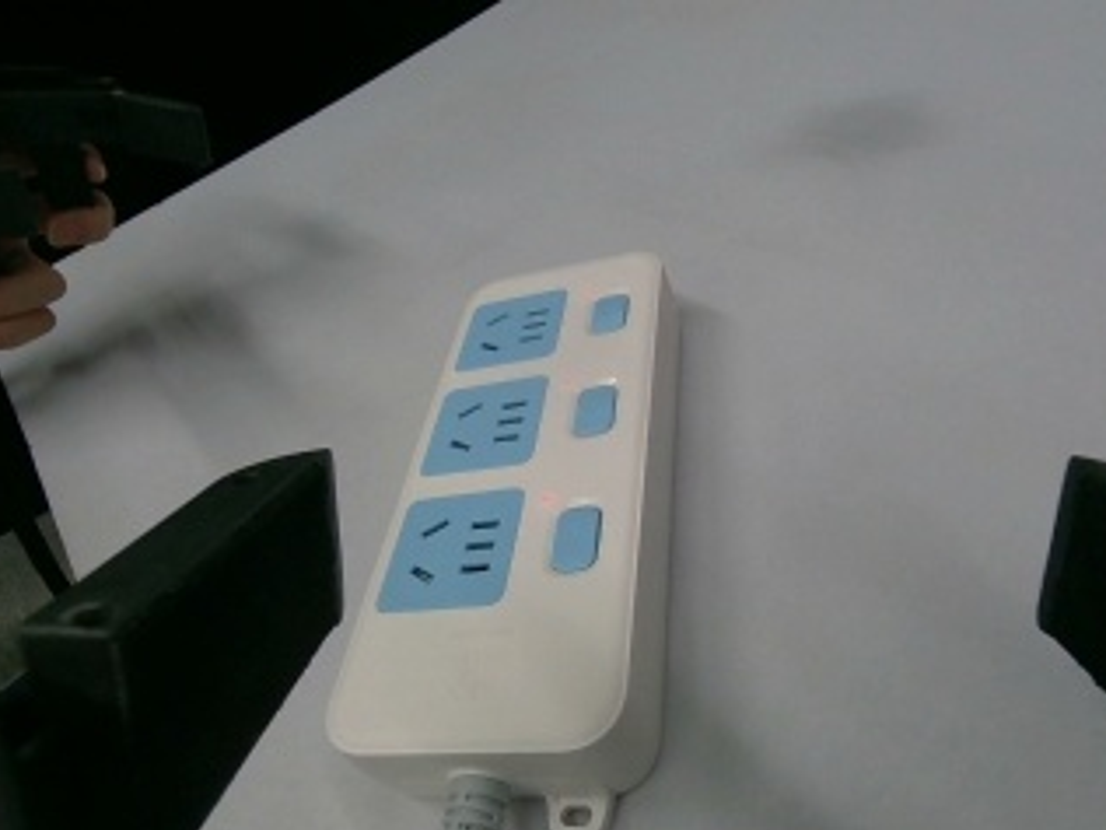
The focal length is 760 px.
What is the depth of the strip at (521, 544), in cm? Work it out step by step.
True size: about 7.3 cm
Opposite edges: (385, 540), (665, 550)
Size in pixels = sqrt((665 - 385)^2 + (550 - 540)^2) = 280 px
Distance from the camera = focal length * true size / size in pixels = 760 * 7.3 / 280 = 19.8 cm
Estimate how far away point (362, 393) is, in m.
0.30
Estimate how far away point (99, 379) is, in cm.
38.1
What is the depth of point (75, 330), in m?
0.44
